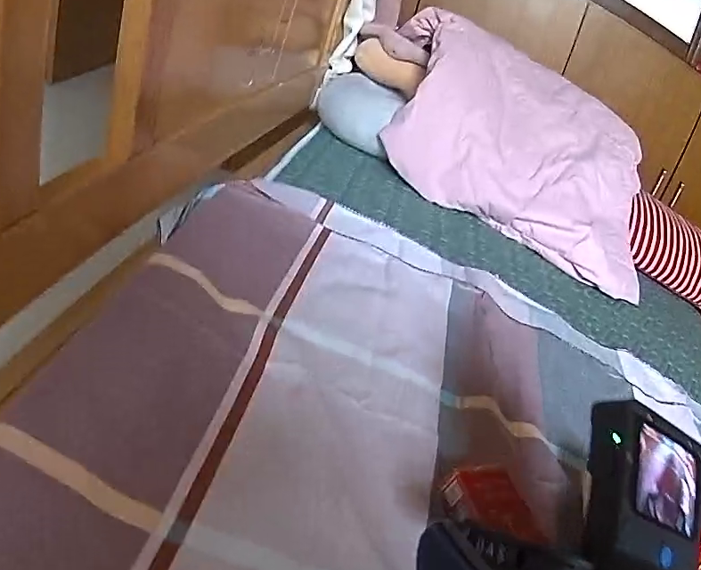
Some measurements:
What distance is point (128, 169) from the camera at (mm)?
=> 386 mm
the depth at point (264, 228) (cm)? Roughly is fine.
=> 54 cm
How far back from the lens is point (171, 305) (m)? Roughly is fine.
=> 0.38 m
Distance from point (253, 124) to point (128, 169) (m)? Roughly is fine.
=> 0.30 m
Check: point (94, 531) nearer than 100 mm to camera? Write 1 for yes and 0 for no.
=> 0
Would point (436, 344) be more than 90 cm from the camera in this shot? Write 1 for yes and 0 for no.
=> 0
